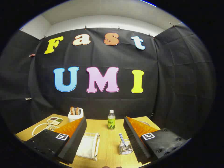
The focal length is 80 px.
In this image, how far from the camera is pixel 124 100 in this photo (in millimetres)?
847

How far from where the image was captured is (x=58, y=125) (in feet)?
1.60

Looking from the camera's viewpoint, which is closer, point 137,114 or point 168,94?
point 168,94

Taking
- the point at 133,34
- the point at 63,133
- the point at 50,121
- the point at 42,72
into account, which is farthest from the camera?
the point at 133,34

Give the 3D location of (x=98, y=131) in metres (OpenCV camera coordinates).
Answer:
(-0.105, 0.446, 0.504)

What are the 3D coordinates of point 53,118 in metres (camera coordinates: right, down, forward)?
(-0.640, 0.427, 0.561)

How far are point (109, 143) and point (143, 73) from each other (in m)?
0.88

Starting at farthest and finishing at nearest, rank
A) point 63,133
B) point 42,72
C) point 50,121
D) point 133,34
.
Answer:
point 133,34 > point 42,72 > point 50,121 > point 63,133

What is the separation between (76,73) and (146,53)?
0.92m

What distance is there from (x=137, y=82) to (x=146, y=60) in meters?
0.36

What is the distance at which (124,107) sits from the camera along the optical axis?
0.84 metres

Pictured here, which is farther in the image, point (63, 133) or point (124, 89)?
point (124, 89)

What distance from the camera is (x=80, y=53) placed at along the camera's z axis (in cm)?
75.7

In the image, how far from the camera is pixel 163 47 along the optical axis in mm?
769

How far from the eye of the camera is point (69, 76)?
744mm

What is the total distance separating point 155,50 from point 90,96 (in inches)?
45.78

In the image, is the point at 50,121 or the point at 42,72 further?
the point at 42,72

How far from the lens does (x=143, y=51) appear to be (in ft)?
2.88

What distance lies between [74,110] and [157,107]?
102.2 cm

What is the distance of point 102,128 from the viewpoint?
547 mm

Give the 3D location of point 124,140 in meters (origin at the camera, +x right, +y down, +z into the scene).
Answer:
(0.099, 0.445, 0.381)

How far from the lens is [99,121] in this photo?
2.247ft

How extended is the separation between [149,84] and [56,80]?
1130 mm
